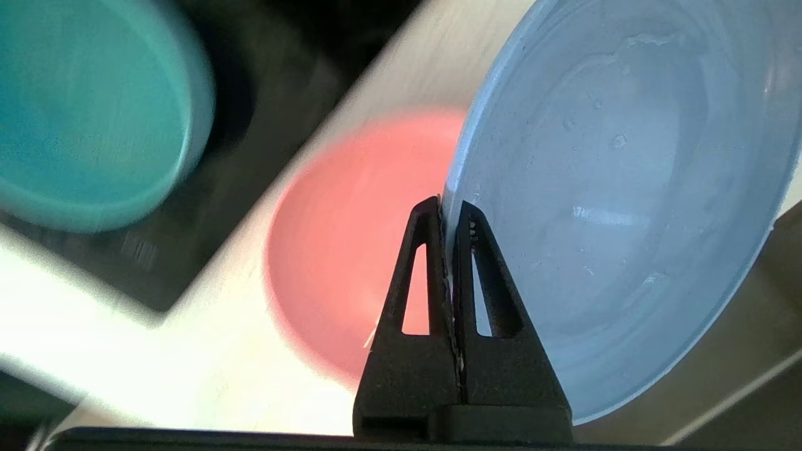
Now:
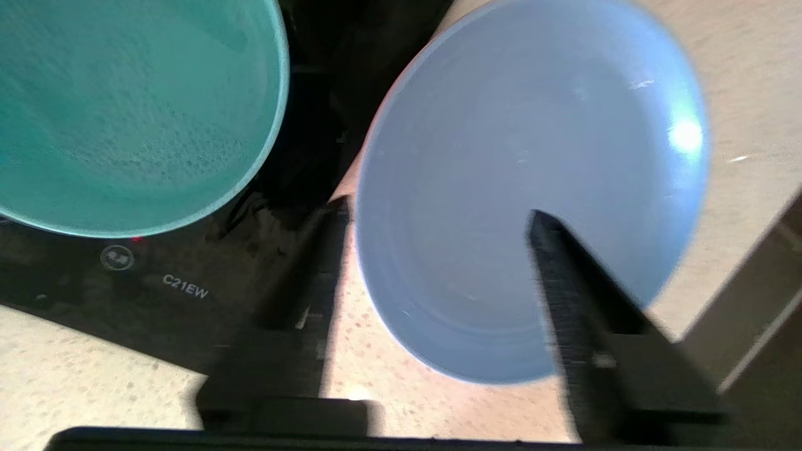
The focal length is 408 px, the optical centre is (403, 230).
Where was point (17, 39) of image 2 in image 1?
[26, 62]
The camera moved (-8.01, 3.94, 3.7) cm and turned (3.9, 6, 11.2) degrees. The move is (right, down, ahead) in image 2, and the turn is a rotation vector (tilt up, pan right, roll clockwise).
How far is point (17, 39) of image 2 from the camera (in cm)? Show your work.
Match in image 1: (26, 62)
Lens distortion: small
Without the rotation = (26, 62) rotated by (-3.9, -6, -11.2) degrees = (-79, 163)
Shift in y = 163 - 39 = 124 px
Pixels from centre = 163 - 230 = -67 px
Depth = (focal length * move down - pixels from centre * move ahead) / shift = (408 * 3.94 - (-67) * 3.7) / 124 = (1607.52 - (-247.9)) / 124 = 1855.42 / 124 = 15.0 cm
